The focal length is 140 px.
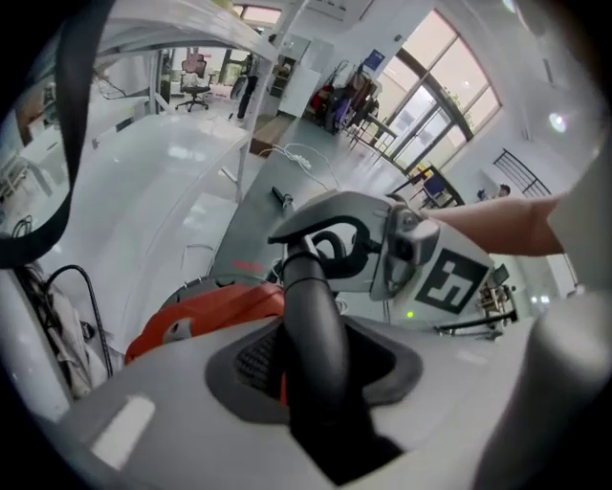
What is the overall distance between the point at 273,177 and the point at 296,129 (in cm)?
173.4

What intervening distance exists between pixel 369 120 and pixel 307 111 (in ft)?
4.695

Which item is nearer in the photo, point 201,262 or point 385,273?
point 385,273

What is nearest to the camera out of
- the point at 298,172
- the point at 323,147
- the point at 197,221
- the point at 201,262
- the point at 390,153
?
the point at 201,262

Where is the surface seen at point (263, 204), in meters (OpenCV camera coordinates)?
(-0.286, -0.254, 0.861)

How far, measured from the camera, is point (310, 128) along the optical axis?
2.352 metres

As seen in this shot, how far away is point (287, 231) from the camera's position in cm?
12.4

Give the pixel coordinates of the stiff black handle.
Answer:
(312, 298)

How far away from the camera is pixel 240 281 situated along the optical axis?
0.258 m

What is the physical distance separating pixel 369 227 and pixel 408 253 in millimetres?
38

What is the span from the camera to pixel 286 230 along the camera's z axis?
0.406 feet

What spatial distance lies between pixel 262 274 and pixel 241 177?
57.7cm

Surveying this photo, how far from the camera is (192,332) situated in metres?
0.115

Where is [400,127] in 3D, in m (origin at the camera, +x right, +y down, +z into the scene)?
(2.606, -3.354, 3.018)

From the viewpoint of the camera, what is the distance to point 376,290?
0.459 feet

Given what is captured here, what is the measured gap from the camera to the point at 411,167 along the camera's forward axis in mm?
3810

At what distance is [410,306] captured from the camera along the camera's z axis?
0.345ft

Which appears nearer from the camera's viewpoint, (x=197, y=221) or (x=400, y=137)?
(x=197, y=221)
